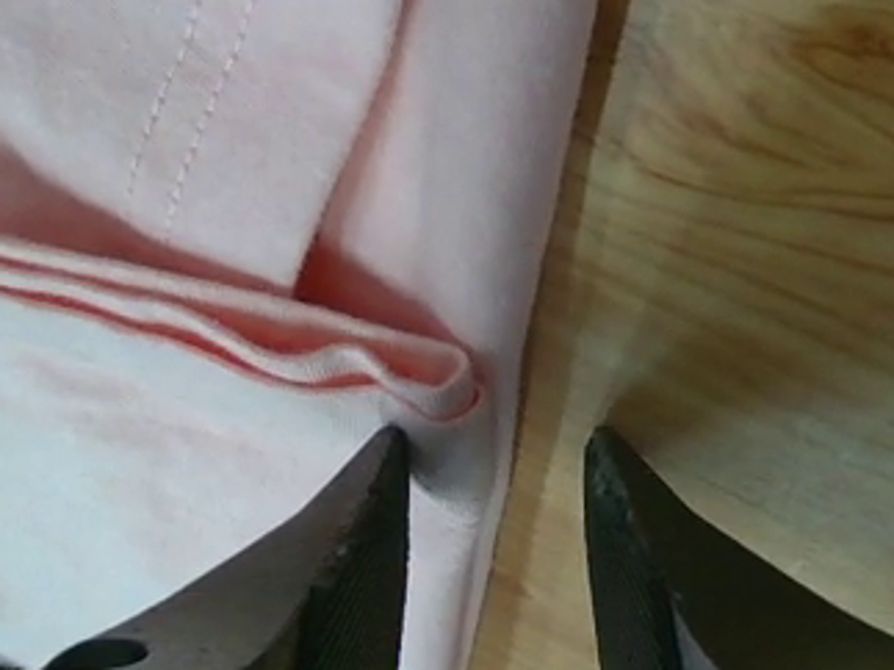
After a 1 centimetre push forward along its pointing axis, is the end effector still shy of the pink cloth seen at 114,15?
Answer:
Yes
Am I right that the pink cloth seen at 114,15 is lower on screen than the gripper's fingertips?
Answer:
No
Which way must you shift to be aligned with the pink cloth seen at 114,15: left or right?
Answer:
left
